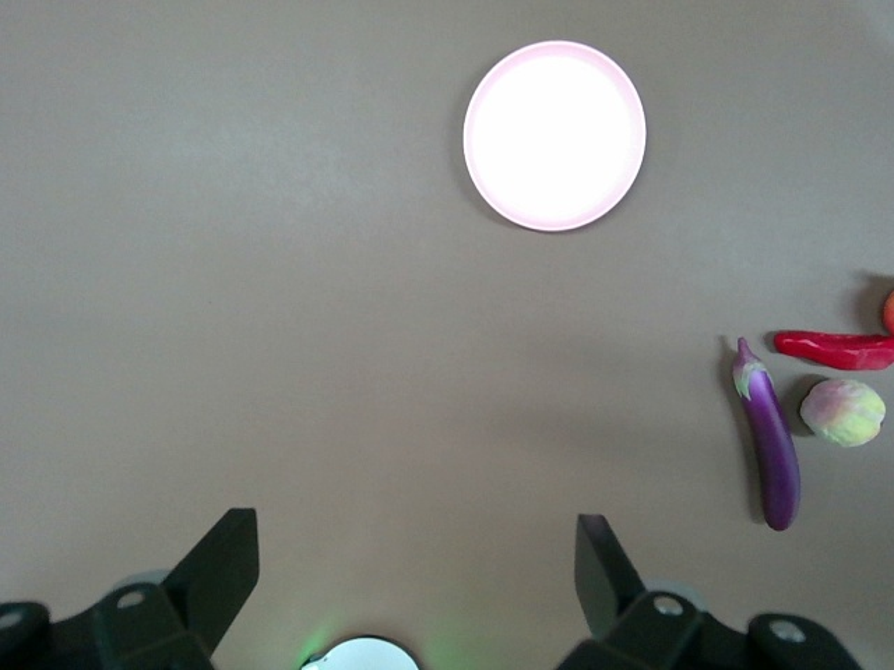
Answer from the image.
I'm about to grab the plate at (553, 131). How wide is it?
7.8 inches
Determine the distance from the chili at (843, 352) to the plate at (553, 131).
16.4 inches
